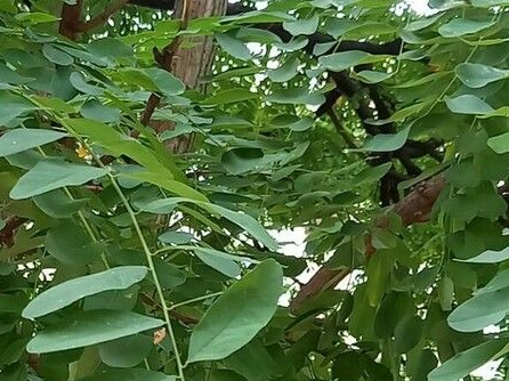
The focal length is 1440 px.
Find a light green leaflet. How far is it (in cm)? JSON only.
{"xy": [91, 331], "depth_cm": 43.6}
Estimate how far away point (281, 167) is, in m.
0.686
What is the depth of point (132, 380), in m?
0.438
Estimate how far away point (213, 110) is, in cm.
71.1
